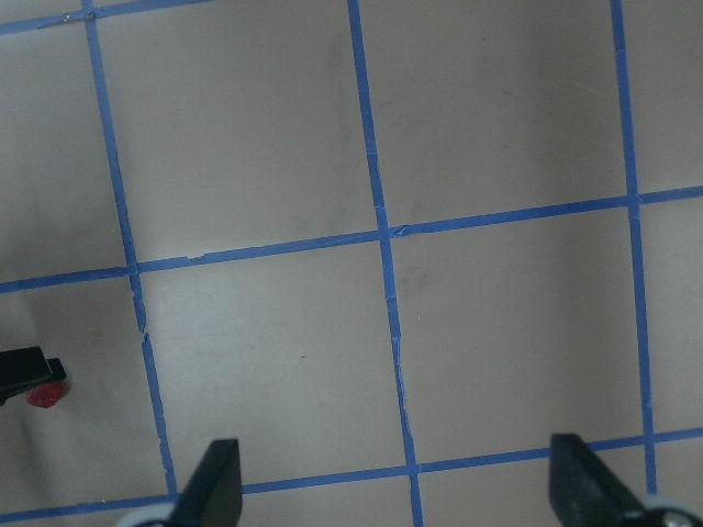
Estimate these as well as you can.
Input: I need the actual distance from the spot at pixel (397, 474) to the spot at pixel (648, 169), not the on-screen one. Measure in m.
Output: 0.382 meters
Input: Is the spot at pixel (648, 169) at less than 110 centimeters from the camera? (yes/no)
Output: yes
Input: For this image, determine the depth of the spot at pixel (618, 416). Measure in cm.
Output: 50.5 centimeters
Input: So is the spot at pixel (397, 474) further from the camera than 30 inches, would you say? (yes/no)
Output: no
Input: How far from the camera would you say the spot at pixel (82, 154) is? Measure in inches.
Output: 18.8 inches
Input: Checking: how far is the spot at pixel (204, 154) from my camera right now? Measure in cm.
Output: 47.7 centimeters
